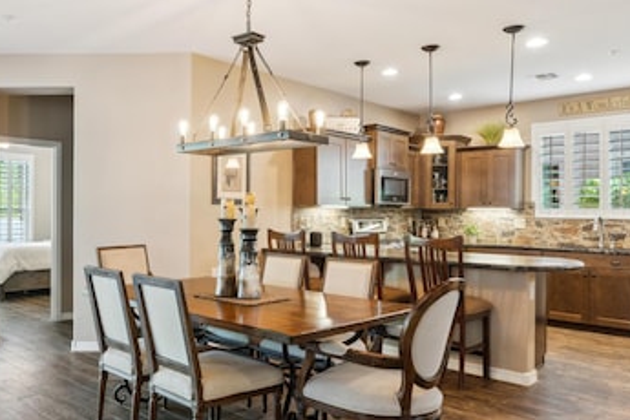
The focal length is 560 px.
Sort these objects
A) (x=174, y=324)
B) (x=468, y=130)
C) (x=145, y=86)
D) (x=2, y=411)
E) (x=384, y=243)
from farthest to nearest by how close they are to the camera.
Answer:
(x=468, y=130) → (x=384, y=243) → (x=145, y=86) → (x=2, y=411) → (x=174, y=324)

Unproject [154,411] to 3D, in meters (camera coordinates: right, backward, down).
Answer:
(-0.84, -2.80, 1.04)

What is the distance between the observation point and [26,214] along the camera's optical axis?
8.99m

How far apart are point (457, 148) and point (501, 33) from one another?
130 inches

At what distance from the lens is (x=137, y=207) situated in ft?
15.7

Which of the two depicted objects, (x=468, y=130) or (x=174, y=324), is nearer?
(x=174, y=324)

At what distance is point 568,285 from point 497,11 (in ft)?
11.8

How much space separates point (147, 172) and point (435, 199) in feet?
14.5

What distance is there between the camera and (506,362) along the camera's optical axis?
14.9 ft

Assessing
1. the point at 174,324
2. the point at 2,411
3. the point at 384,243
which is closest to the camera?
the point at 174,324

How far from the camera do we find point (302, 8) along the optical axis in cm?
394

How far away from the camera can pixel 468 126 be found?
8228 mm

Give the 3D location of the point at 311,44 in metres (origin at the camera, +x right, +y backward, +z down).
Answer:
(-0.06, -4.87, -1.43)

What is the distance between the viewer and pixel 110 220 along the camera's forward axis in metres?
4.75

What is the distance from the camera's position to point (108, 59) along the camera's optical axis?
4776mm

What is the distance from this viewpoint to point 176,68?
4.83m

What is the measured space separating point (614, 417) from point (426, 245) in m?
1.53

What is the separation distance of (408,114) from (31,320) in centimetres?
587

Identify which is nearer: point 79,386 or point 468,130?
point 79,386

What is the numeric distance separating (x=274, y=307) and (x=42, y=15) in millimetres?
2700

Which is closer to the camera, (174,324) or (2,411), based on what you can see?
(174,324)

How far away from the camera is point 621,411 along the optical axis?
13.3 ft

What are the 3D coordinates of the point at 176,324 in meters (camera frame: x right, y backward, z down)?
(-0.68, -2.65, 0.55)
